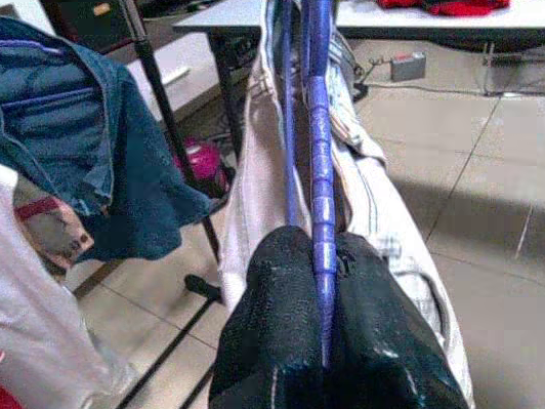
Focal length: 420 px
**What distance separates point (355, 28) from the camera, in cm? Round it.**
68 cm

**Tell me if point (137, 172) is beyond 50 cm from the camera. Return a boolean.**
true

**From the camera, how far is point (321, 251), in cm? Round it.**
8 cm

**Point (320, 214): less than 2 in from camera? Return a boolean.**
false

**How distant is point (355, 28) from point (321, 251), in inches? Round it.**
27 in

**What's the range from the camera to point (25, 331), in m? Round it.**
0.57 m

